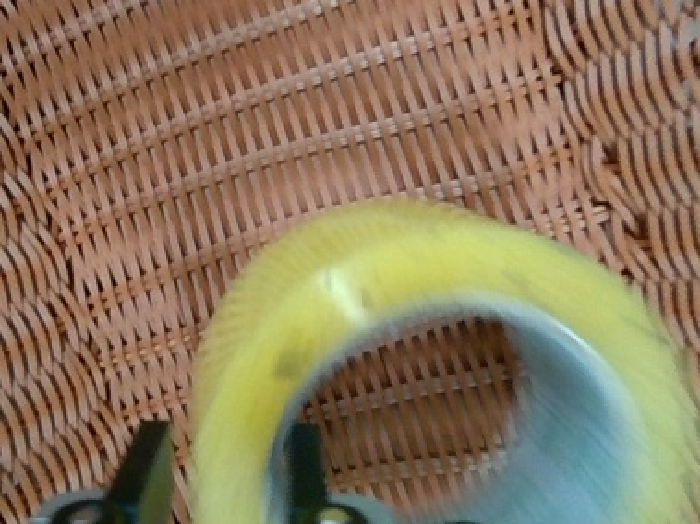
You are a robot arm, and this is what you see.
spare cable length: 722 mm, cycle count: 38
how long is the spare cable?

722 mm

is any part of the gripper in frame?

Yes, at the bottom edge.

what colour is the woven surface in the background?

Brown, slightly orange.

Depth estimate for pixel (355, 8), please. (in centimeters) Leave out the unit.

22.4

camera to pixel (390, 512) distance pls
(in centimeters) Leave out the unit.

24.0

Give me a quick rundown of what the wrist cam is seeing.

A roll of yellowish tape with a pale bluish-grey core sits in front of a brown woven wicker-like surface. Two dark gripper fingers come in from the bottom left, one on each side of the roll's wall. The roll looks a bit motion-blurred.

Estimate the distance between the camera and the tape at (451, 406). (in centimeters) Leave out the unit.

24.2

